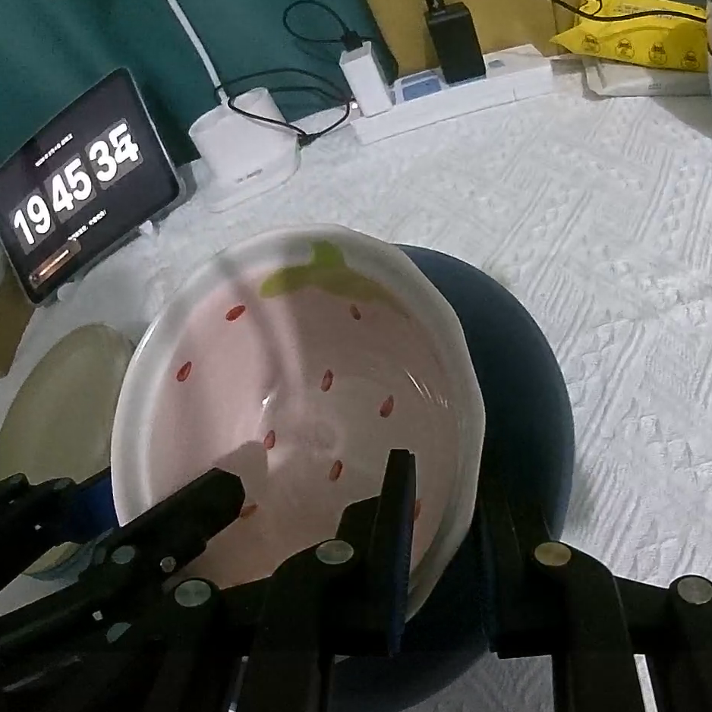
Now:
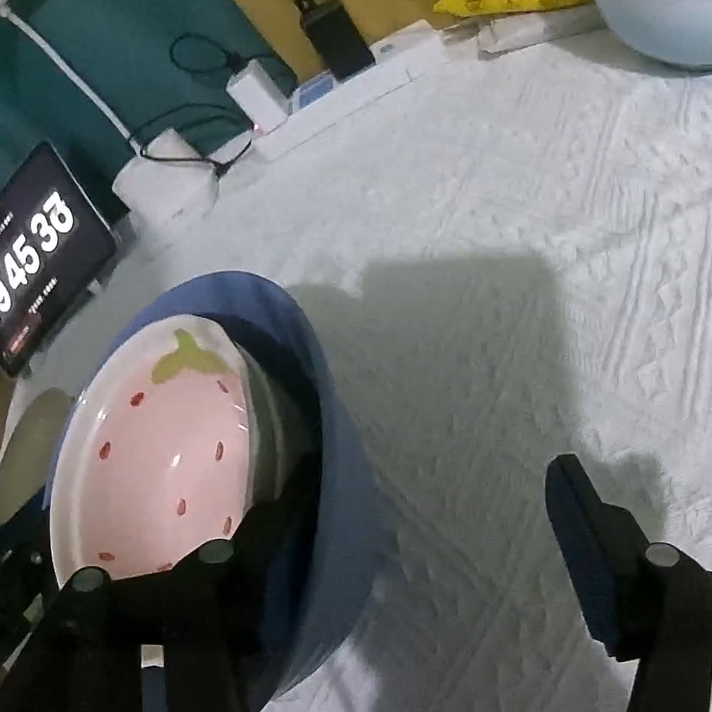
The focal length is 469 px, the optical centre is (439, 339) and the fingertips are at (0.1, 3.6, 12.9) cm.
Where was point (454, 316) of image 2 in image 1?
[571, 329]
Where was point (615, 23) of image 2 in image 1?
out of view
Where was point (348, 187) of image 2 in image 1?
[455, 188]
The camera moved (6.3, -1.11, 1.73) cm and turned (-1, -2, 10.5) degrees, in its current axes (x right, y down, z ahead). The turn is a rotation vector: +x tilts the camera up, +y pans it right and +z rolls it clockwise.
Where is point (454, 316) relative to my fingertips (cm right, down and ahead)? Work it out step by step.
Match in image 1: (571, 329)
Lens distortion: small
Corrected for the turn = (571, 329) rotated by (1, 2, -10.5) degrees = (584, 295)
Parallax in x = 584 - 454 = 130 px
Pixels from centre = 584 - 439 = 145 px
Depth = (focal length * move right - pixels from centre * move ahead) / parallax = (469 * 6.3 - 145 * 1.73) / 130 = (2954.7 - 250.85) / 130 = 2703.85 / 130 = 20.8 cm
Right of the camera = (x - centre x) * depth / focal length = (454 - 439) * 20.8 / 469 = 0.7 cm
Down from the camera = (y - centre y) * depth / focal length = (316 - 339) * 20.8 / 469 = -1.0 cm
From the fingertips = (right, down, depth) - fingertips = (0.7, -1.0, 20.8) - (0.1, 3.6, 12.9) = (0.6, -4.6, 7.9) cm
Would closing now pinch that exact spot? no
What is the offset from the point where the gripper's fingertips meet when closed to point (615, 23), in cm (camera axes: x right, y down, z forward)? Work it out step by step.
Match in image 1: out of view, so can't triangulate
Estimated depth ~ 21.6 cm
Right of the camera ~ 10.4 cm
Down from the camera ~ -18.7 cm
From the fingertips = (right, down, depth) - fingertips = (10.4, -18.7, 21.6) - (0.1, 3.6, 12.9) = (10.3, -22.3, 8.7) cm
Would closing now pinch that exact spot? no
